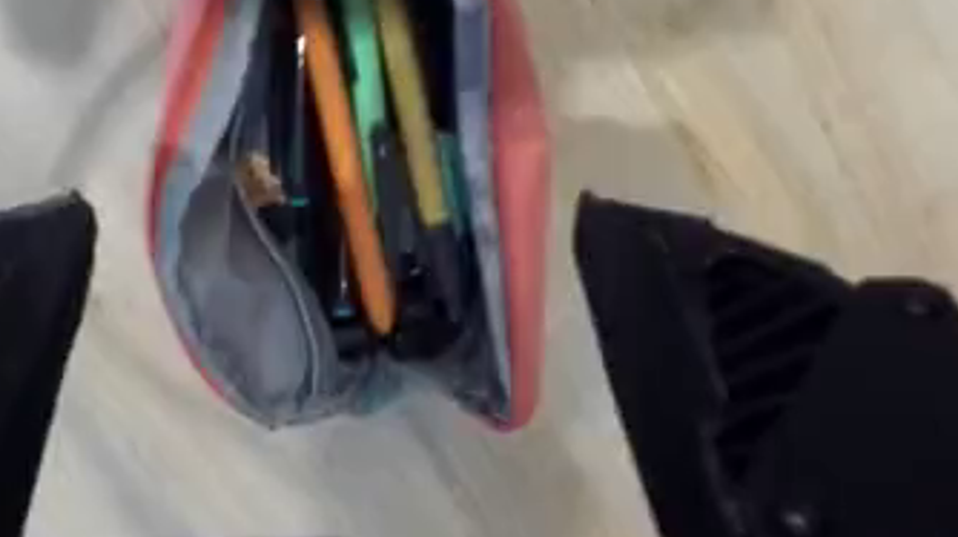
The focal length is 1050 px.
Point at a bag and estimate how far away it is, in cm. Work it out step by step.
Pixel: (196, 84)
Endpoints: (175, 39), (528, 44)
Apparent size = √((528 - 175)² + (44 - 39)²) = 353 px
Actual size ≈ 9.5 cm
Distance from the camera = focal length × actual size / apparent size = 1050 × 9.5 / 353 = 28.3 cm
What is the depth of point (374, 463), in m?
0.40
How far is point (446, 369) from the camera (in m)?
0.35
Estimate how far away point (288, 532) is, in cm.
40.3
